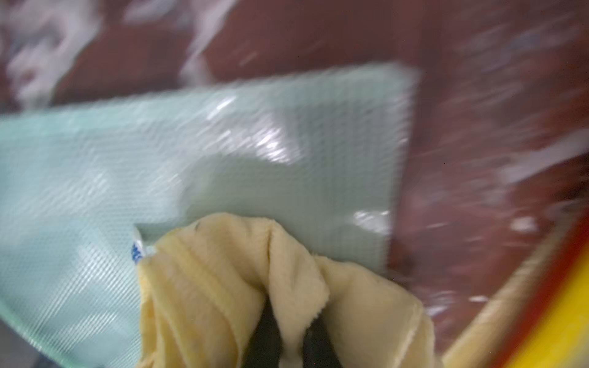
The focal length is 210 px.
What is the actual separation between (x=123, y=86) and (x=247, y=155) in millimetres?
49

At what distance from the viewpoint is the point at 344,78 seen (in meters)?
0.063

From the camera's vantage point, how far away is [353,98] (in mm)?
65

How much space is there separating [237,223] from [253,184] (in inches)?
0.61

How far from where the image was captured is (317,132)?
0.069 meters

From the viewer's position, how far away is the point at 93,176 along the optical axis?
3.36 inches

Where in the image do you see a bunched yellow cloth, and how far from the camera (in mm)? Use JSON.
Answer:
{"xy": [223, 286], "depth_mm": 76}

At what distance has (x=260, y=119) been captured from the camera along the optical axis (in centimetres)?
7.0

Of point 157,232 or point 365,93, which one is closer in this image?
point 365,93

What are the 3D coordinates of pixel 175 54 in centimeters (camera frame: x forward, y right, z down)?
(6.8, -3.8, -4.0)

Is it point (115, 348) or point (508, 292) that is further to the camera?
point (115, 348)

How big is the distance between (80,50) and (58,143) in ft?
0.117

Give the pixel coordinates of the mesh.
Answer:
[223, 159]

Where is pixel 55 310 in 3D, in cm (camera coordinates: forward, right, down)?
(13.5, -15.3, 7.9)

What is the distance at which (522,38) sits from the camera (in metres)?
0.056

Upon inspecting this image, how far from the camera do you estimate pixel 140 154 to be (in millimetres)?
80

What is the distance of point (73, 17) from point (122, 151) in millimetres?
42

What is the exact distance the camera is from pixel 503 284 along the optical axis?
0.090 metres

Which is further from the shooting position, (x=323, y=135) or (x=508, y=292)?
(x=508, y=292)
